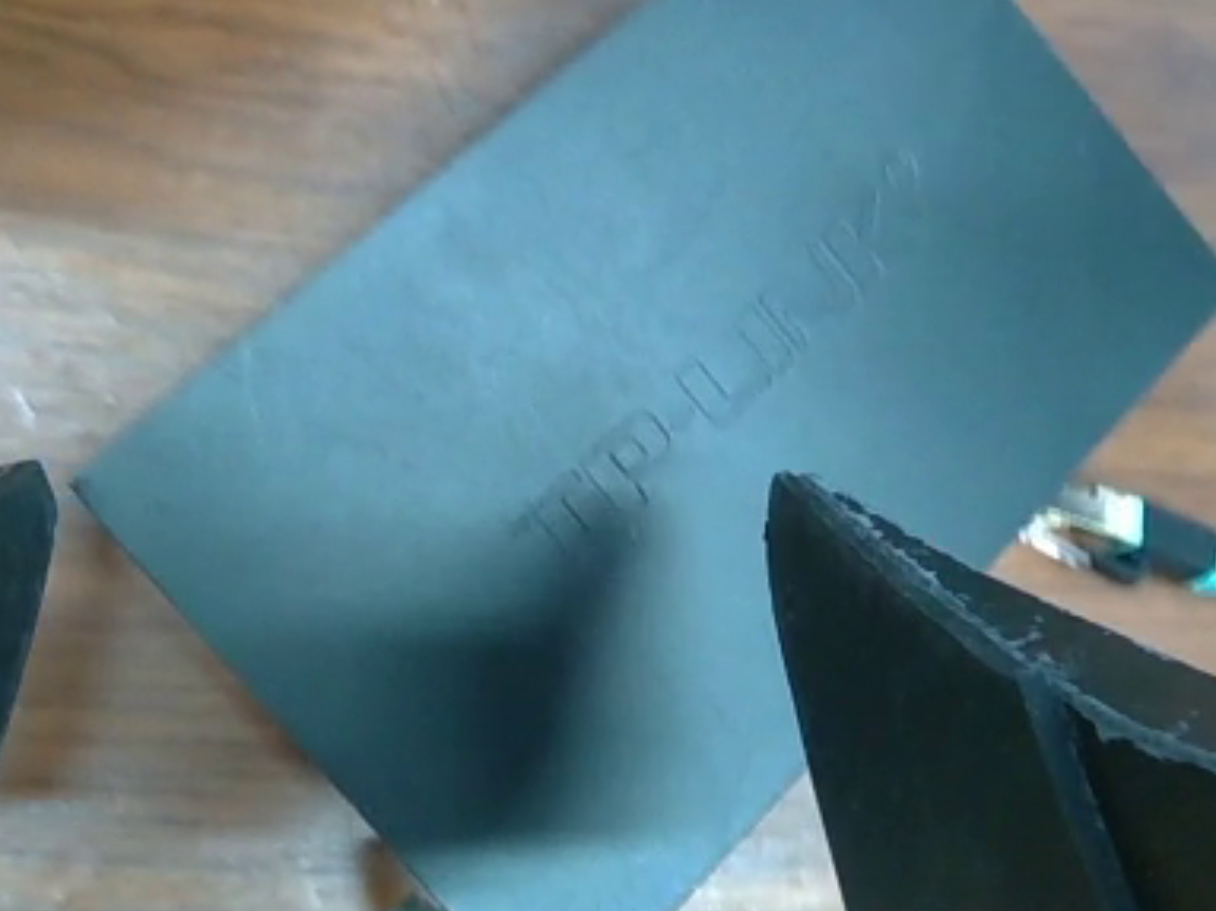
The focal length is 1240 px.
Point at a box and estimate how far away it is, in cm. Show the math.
Position in the image: (709, 420)
Endpoints: (311, 759), (1097, 110)
Size in the image = sqrt((1097 - 311)^2 + (759 - 110)^2) = 1019 px
True size: about 15.6 cm
Depth = focal length * true size / size in the image = 1240 * 15.6 / 1019 = 19.0 cm
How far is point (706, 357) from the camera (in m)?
0.180
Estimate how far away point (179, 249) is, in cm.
19.1
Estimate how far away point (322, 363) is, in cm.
16.9
